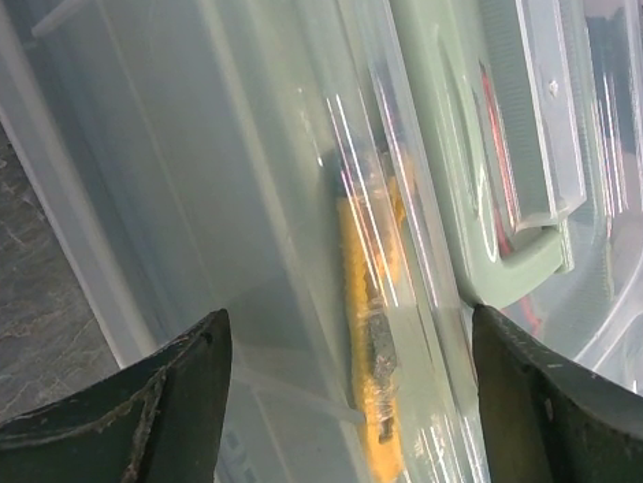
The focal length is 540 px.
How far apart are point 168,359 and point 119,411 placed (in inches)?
0.96

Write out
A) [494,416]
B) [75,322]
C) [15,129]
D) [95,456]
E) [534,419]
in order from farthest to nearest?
[75,322], [15,129], [494,416], [534,419], [95,456]

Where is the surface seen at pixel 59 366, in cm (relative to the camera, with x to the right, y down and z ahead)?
(-13.1, 6.3, 27.6)

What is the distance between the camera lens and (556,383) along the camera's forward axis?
86mm

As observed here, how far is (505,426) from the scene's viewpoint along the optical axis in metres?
0.108

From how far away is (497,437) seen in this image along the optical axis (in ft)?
0.377

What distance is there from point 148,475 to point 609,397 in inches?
2.93

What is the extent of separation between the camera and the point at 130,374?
3.85 inches

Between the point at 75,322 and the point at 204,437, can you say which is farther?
the point at 75,322

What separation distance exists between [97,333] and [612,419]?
0.882 feet

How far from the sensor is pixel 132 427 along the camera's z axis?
0.267 ft

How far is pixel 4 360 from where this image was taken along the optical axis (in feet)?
0.857

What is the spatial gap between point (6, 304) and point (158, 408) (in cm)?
20.8

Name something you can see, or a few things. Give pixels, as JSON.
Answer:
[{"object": "yellow knife", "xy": [374, 330]}, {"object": "lid handle", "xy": [495, 125]}]

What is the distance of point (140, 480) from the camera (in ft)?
0.276

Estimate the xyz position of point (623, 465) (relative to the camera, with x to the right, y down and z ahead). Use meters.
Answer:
(0.035, 0.026, 0.059)

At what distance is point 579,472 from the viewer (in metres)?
0.072

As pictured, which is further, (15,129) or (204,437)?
(15,129)
